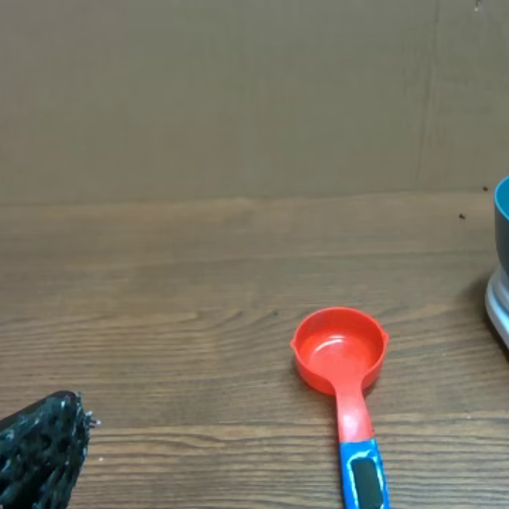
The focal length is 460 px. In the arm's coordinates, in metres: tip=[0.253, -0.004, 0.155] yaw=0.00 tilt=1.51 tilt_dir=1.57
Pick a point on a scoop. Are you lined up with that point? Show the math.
Scoop: pixel (340, 344)
Spot straight below the gripper: below the picture
Error right in the picture ≈ 0.020 m
Error up in the picture ≈ 0.196 m
Picture right, in the arm's axes = (cos(yaw), sin(yaw)) = (cos(0.00), sin(0.00)) = (1.000, 0.000)
Picture up, in the arm's axes = (-sin(yaw), cos(yaw)) = (0.000, 1.000)
Move = error right * picture right + error up * picture up = 0.020 * (1.000, 0.000) + 0.196 * (0.000, 1.000) = (0.020, 0.196) m
New position = tip + move = (0.253, -0.004) + (0.020, 0.196) = (0.273, 0.192) m
Distance to move = sqrt(0.020^2 + 0.196^2) = 0.197 m
Lined up (within 0.02 m)? 0.197 >= 0.02, so no
